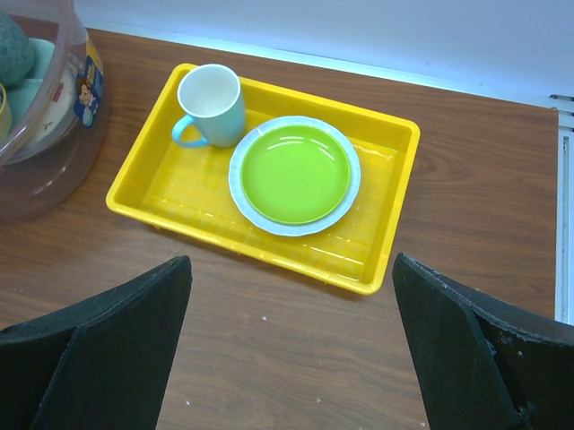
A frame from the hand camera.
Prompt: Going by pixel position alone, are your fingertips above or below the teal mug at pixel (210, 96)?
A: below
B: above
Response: A: below

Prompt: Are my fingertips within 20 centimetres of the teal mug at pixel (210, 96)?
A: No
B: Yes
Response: A: No

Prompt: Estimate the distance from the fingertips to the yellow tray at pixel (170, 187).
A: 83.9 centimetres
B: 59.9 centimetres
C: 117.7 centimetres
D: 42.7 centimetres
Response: D: 42.7 centimetres

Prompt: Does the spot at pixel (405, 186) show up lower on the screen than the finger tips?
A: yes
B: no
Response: B: no

